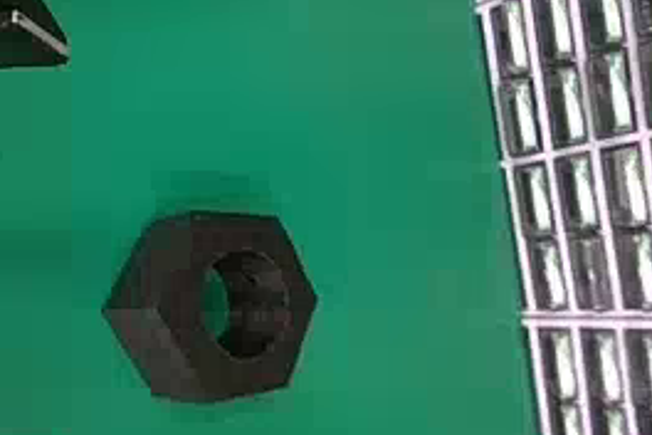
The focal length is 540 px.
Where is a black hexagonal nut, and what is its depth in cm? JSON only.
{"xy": [174, 322], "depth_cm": 22.2}
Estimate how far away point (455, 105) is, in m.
0.506
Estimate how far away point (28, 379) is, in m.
0.227
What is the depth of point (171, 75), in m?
0.290
